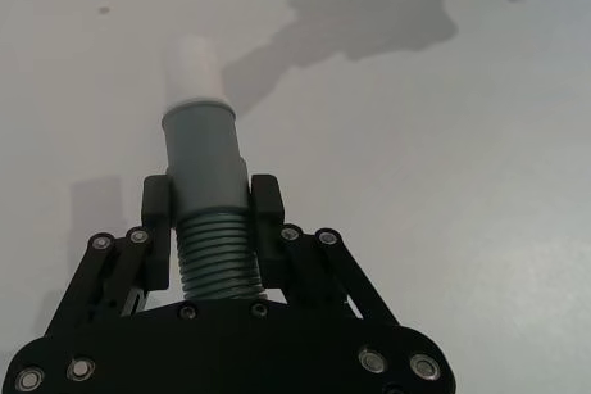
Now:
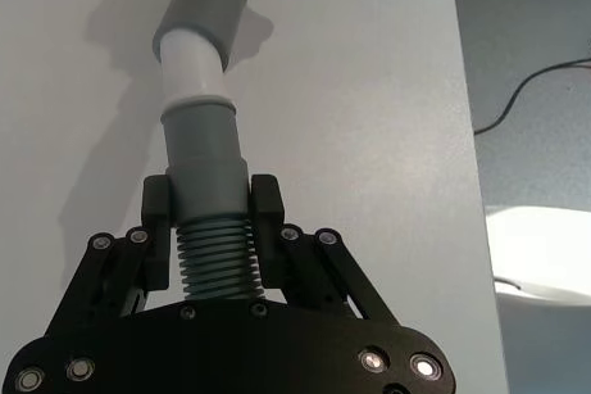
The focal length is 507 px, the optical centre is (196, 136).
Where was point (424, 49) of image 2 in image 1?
out of view
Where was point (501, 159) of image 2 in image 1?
out of view
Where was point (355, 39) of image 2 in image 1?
[575, 93]
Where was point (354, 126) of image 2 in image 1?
[550, 184]
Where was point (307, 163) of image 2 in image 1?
[482, 206]
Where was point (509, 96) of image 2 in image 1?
out of view
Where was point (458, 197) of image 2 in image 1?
out of view
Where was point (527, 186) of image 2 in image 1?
out of view
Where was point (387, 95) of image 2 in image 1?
out of view
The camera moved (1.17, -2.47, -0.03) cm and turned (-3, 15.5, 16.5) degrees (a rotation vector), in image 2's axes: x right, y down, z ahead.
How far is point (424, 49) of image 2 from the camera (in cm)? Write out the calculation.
Match in image 1: out of view, so can't triangulate
Estimated depth ~ 31.2 cm
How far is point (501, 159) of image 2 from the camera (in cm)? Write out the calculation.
Match in image 1: out of view, so can't triangulate
Estimated depth ~ 116.8 cm
